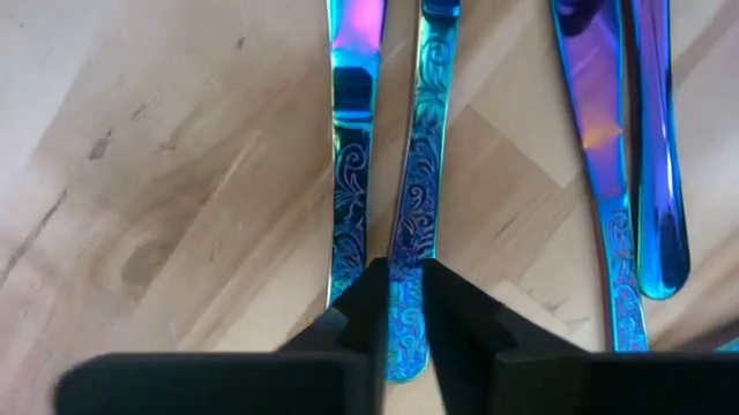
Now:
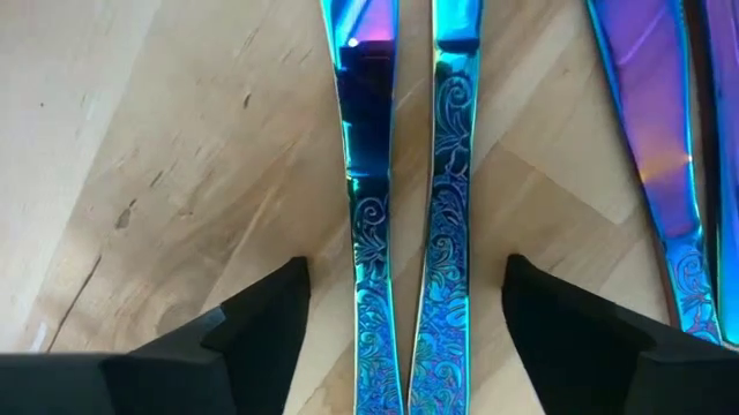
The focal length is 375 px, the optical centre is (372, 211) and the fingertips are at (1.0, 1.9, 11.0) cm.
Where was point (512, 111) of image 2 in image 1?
[482, 77]
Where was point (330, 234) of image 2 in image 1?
[311, 181]
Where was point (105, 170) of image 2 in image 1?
[85, 95]
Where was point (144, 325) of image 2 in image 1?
[110, 268]
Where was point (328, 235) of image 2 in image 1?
[308, 182]
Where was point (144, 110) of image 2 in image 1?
[135, 38]
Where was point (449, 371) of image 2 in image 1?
[414, 318]
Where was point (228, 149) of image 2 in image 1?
[217, 87]
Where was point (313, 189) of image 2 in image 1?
[298, 136]
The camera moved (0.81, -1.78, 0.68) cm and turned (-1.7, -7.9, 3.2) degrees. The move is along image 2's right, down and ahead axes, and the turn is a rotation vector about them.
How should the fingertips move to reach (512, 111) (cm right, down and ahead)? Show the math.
Match in image 1: (482, 77)
Lens distortion: small
Without the rotation = (482, 77) rotated by (1.7, 7.9, -3.2) degrees = (534, 49)
Shift in y = 49 − 111 = -62 px
Pixels from centre = 49 − 211 = -162 px
Depth = (focal length × move down − pixels from centre × move ahead) ÷ shift = (375 × (-1.78) − (-162) × 0.68) ÷ (-62) = (-667.5 − (-110.16)) ÷ (-62) = -557.34 ÷ (-62) = 9.0 cm
Right of the camera = (x − centre x) × depth ÷ focal length = (512 − 372) × 9.0 ÷ 375 = 3.4 cm
Down from the camera = (y − centre y) × depth ÷ focal length = (111 − 211) × 9.0 ÷ 375 = -2.4 cm
Offset = (right, down, depth) − fingertips = (3.4, -2.4, 9.0) − (1.0, 1.9, 11.0) = (2.4, -4.3, -2.0) cm
If I closed now, would that point be between the fingertips? no
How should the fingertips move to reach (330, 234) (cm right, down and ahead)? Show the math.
Match in image 1: (311, 181)
Lens distortion: small
Without the rotation = (311, 181) rotated by (1.7, 7.9, -3.2) degrees = (361, 172)
Shift in y = 172 − 234 = -62 px
Pixels from centre = 172 − 211 = -39 px
Depth = (focal length × move down − pixels from centre × move ahead) ÷ shift = (375 × (-1.78) − (-39) × 0.68) ÷ (-62) = (-667.5 − (-26.52)) ÷ (-62) = -640.98 ÷ (-62) = 10.3 cm
Right of the camera = (x − centre x) × depth ÷ focal length = (330 − 372) × 10.3 ÷ 375 = -1.2 cm
Down from the camera = (y − centre y) × depth ÷ focal length = (234 − 211) × 10.3 ÷ 375 = 0.6 cm
Offset = (right, down, depth) − fingertips = (-1.2, 0.6, 10.3) − (1.0, 1.9, 11.0) = (-2.2, -1.3, -0.7) cm
If I closed now, would that point be between the fingertips? maybe
